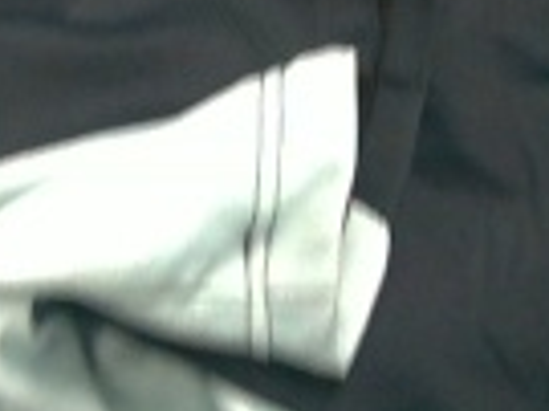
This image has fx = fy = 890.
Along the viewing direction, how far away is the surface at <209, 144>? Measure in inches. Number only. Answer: 5.9
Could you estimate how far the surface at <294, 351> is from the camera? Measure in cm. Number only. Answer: 15.2
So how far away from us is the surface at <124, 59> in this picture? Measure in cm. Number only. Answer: 16.6
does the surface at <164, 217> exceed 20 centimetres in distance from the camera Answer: No.
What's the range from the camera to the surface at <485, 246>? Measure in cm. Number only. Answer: 18.6
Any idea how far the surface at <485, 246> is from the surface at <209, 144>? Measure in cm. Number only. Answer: 6.7
